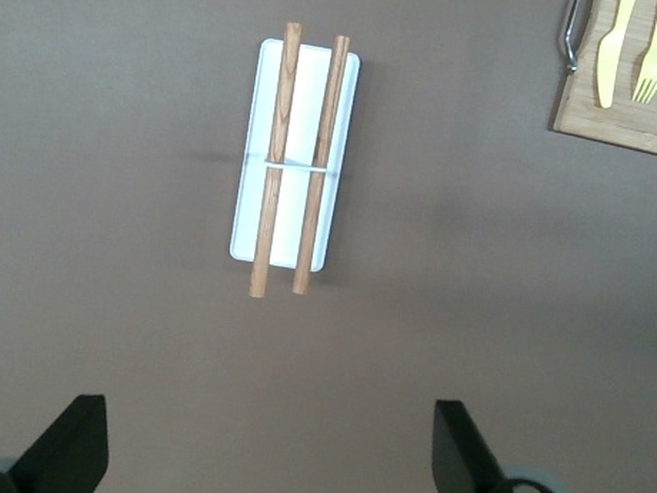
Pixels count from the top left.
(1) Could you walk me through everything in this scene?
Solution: A pale, shallow tray lies on a plain grey-brown surface with two wooden sticks resting lengthwise across it and a thin light strip crossing near their middle. In the top right corner, part of a wooden board with a metal handle holds a pale yellow knife and fork. Two dark gripper fingers reach in from the bottom edge.
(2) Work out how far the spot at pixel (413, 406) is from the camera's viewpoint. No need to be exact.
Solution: That's 27 inches.
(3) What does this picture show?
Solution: It shows a gripper's view of a plain grey-brown surface with two wooden sticks on a pale tray and a wooden board holding yellow cutlery.
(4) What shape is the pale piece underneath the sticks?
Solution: A long rectangle with rounded corners
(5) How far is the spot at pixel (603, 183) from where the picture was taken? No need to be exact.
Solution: That's 25 inches.
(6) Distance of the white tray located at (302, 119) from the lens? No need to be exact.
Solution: It's about 22 inches away.
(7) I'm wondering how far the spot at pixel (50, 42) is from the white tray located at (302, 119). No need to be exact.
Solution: My estimate is 11 inches.
